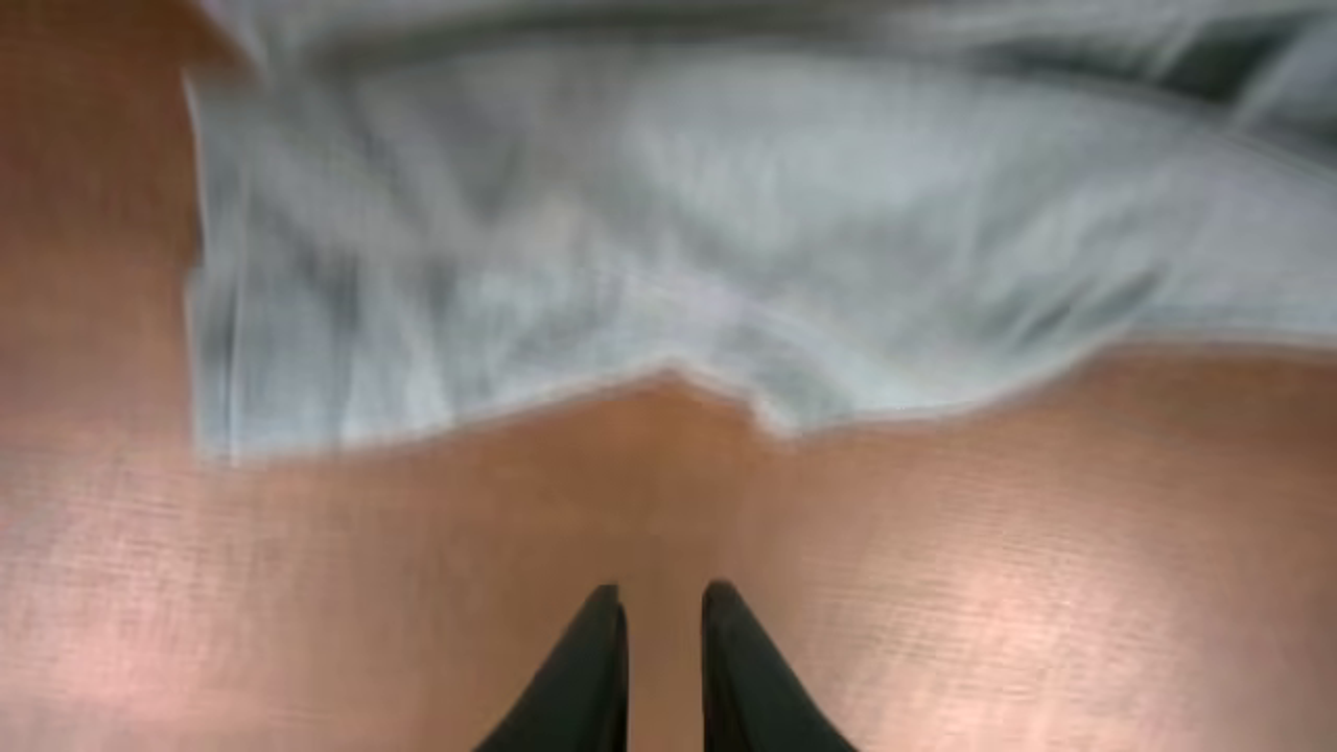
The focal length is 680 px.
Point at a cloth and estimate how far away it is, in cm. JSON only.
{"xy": [851, 228], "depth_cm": 15.9}
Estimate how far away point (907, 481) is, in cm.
17.2
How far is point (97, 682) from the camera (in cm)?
18.0
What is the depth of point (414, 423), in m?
0.167
